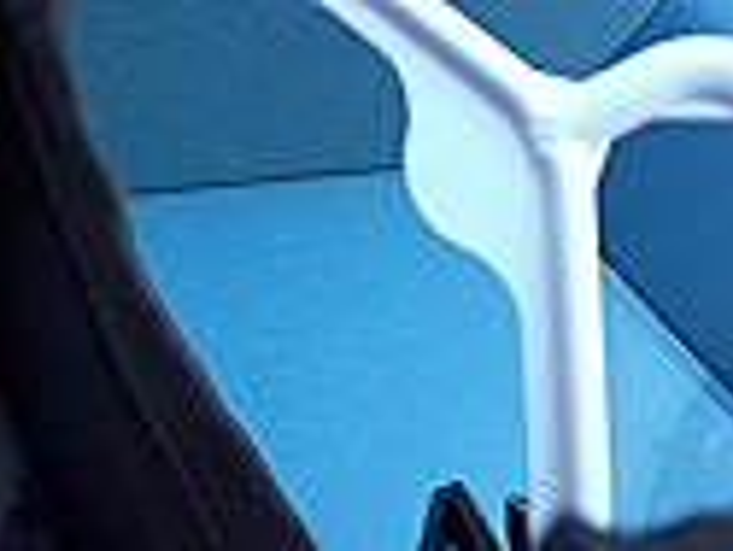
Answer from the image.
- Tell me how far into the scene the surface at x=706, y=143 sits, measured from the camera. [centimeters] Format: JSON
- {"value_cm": 67.4}
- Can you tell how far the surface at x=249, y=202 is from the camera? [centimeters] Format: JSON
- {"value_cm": 51.7}
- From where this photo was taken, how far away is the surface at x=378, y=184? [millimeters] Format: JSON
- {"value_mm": 620}
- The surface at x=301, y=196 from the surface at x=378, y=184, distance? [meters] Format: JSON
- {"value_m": 0.107}
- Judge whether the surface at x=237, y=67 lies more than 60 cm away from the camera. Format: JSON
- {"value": false}
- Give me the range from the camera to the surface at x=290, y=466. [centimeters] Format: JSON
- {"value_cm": 41.5}
